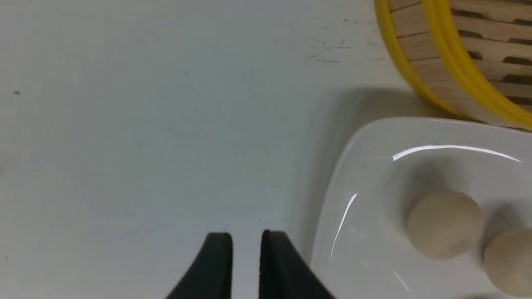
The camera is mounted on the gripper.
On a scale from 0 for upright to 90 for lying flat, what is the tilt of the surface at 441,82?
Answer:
5 deg
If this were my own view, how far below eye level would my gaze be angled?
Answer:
71 deg
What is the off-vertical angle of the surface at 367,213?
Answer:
90 deg
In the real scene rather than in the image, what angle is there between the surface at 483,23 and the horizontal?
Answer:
4 deg
